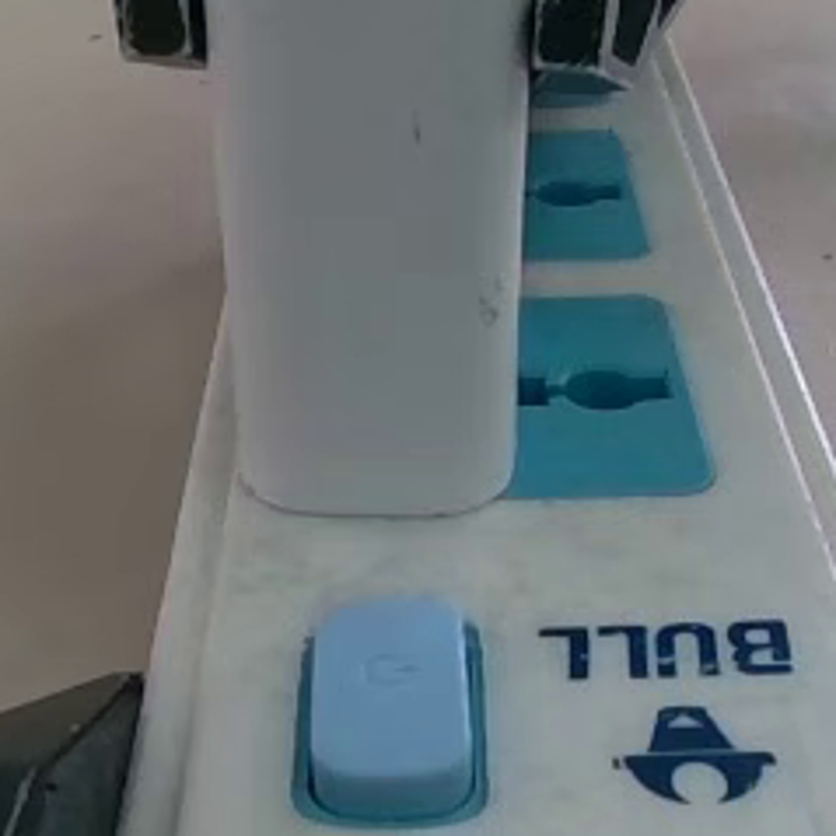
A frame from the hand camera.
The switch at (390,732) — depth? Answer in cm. 9.4cm
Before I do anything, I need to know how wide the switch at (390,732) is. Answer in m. 0.011m
